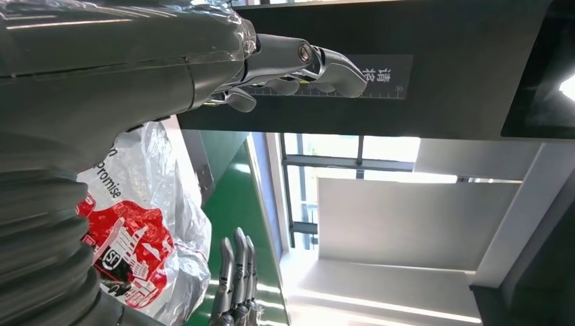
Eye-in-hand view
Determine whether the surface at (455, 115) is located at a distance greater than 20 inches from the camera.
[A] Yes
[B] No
B
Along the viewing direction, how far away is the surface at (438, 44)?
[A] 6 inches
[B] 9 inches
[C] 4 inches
B
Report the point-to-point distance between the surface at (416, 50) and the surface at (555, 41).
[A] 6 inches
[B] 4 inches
B
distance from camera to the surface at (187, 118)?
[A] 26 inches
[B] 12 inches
B
